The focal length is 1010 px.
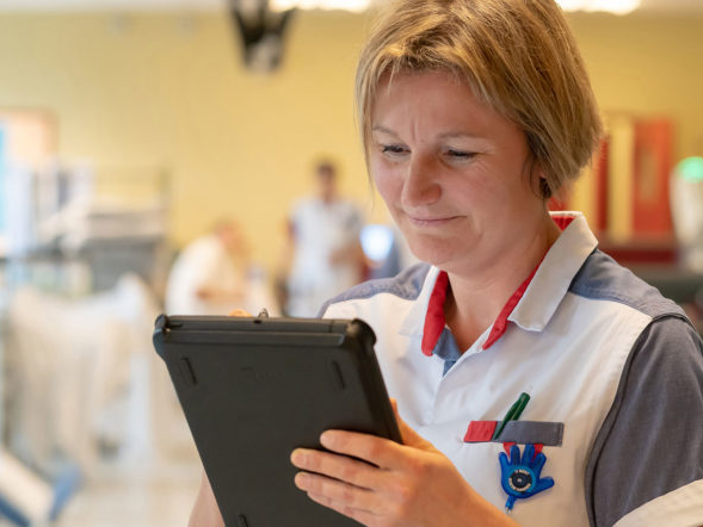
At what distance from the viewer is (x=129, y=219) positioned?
258 inches

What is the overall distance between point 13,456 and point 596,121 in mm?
3745

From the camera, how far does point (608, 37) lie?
11.1 meters

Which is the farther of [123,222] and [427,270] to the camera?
[123,222]

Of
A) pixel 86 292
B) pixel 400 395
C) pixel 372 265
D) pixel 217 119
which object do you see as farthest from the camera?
pixel 217 119

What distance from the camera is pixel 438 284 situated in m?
1.13

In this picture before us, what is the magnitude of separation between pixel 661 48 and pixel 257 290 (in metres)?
6.71

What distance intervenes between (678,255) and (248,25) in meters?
3.05

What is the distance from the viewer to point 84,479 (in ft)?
15.3

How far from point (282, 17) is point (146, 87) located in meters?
5.22

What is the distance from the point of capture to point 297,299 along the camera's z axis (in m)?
7.07

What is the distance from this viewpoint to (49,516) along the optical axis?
106 inches

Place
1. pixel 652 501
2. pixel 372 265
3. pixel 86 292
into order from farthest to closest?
pixel 372 265 → pixel 86 292 → pixel 652 501

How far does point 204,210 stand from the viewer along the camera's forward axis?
1090 cm

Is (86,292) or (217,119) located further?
(217,119)

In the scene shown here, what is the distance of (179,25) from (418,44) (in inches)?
410

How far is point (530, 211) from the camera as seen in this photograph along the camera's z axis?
3.30 feet

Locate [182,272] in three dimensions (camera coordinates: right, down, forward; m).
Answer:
(-1.00, 0.05, 6.00)

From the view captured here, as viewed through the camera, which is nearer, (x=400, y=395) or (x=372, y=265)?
(x=400, y=395)

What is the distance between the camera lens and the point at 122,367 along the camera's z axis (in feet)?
16.2

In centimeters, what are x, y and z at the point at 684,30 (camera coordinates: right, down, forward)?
(367, -257, 1109)

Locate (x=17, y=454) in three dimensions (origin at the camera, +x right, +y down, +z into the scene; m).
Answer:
(-1.43, 0.82, 4.37)

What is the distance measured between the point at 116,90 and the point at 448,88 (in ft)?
34.2
